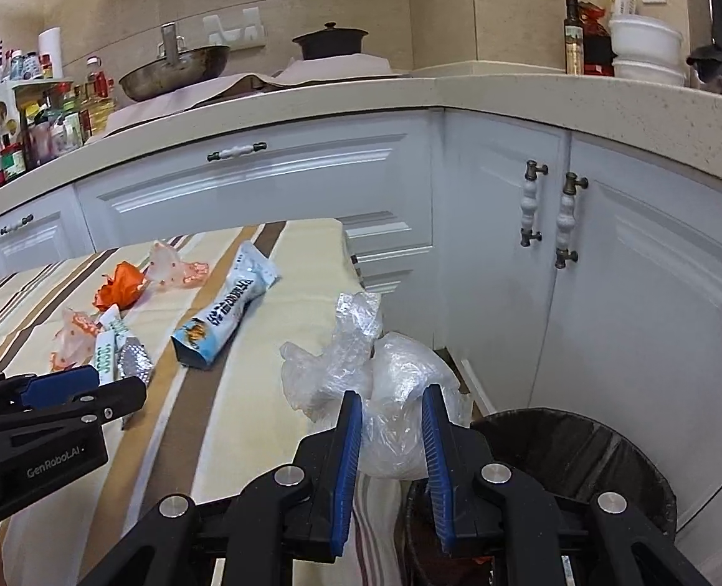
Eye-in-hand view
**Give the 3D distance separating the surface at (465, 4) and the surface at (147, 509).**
~100.8 centimetres

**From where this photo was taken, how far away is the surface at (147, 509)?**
~14.7 centimetres

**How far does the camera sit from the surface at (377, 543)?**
~22.7 centimetres

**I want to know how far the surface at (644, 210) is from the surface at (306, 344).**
~32.2 centimetres

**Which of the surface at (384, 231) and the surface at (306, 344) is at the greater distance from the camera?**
The surface at (384, 231)

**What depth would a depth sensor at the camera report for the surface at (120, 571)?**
~4.6 centimetres

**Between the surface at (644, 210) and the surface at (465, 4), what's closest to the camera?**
The surface at (644, 210)

